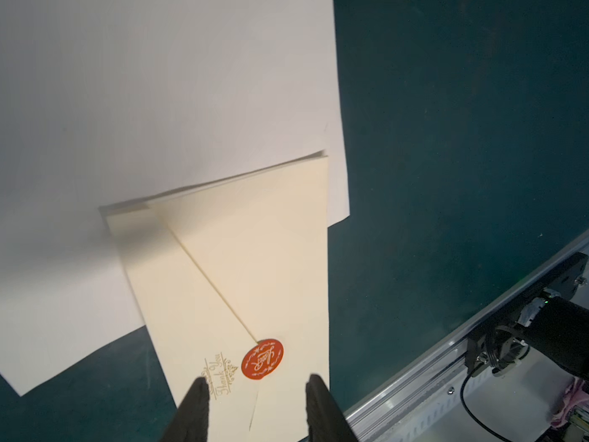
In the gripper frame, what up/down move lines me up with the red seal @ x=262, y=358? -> Down by 74 millimeters.
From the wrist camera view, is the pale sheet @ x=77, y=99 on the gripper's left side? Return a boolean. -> True
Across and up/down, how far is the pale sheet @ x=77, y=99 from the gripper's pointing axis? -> Left by 63 millimeters and up by 78 millimeters.
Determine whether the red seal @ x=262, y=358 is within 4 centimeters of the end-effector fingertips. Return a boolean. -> False
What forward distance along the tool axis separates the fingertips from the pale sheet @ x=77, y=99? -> 45 millimeters.
